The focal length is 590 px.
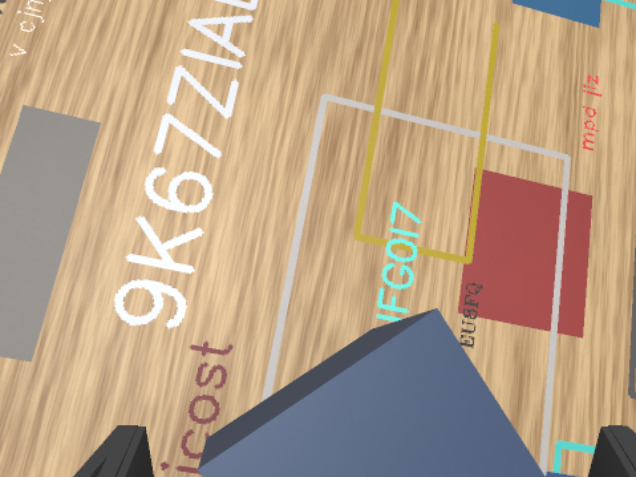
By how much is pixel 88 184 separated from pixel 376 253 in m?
0.068

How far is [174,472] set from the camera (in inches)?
4.91

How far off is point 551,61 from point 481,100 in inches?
1.01

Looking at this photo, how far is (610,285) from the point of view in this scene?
150mm

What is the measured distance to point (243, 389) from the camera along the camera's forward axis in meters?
0.130

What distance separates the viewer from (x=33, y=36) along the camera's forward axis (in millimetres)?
141

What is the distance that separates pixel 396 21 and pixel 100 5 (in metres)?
0.075

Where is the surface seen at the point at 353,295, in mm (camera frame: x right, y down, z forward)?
(9, 14, 139)

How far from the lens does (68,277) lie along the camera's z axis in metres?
0.130

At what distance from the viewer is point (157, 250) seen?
135 mm

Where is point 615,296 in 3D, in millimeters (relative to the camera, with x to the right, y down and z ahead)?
(77, 15, 150)

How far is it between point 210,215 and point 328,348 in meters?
0.041

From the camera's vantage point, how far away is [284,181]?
0.143m

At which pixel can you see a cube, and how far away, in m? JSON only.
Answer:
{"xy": [388, 465], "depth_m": 0.089}

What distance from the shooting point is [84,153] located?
0.137 meters
